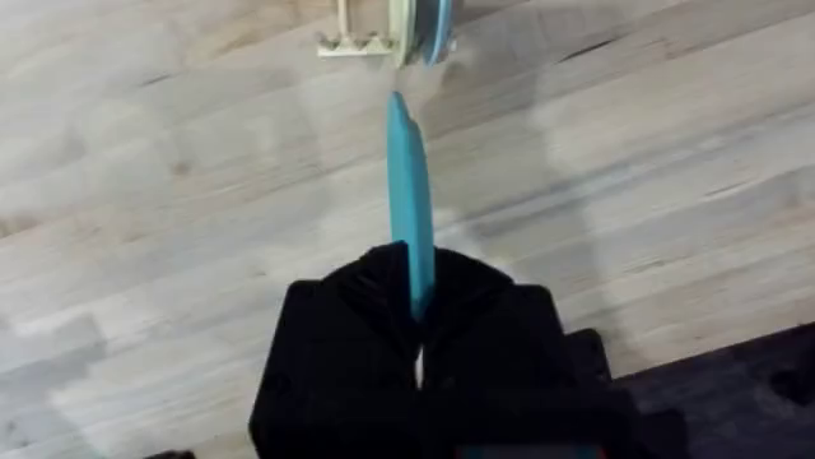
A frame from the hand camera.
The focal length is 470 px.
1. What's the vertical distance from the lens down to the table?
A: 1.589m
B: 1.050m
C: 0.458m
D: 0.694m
C
